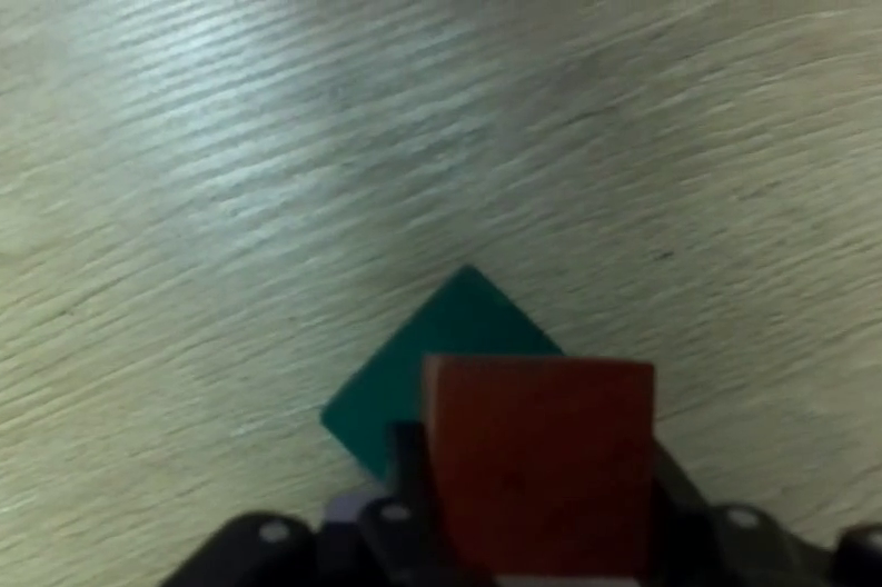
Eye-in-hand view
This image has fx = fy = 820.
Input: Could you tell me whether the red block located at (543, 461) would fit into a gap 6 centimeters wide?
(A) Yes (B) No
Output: (A)
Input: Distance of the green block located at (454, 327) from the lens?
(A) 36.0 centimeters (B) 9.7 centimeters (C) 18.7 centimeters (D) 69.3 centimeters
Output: (C)
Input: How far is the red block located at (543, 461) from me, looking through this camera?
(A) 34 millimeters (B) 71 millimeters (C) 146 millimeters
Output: (C)
